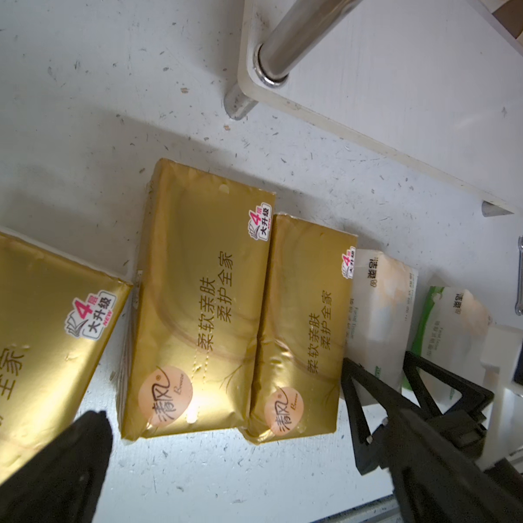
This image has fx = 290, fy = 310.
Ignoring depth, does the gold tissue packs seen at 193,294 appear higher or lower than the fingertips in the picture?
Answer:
higher
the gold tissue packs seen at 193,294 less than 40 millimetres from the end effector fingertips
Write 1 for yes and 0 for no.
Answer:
0
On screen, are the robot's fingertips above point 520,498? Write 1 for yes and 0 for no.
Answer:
1
